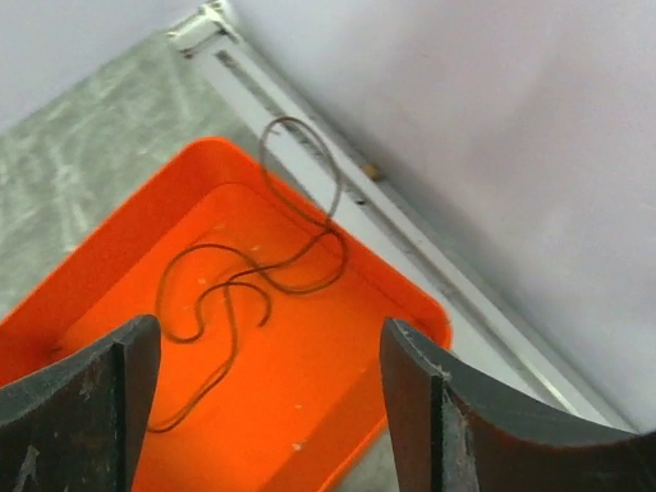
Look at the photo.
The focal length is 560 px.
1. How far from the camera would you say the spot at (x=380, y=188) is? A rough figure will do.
0.39 m.
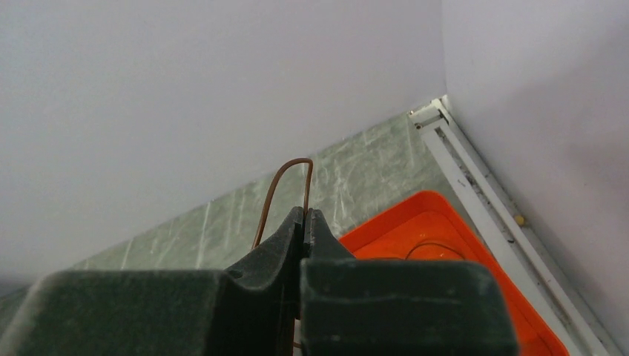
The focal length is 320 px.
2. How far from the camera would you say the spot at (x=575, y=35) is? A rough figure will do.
0.19 m.
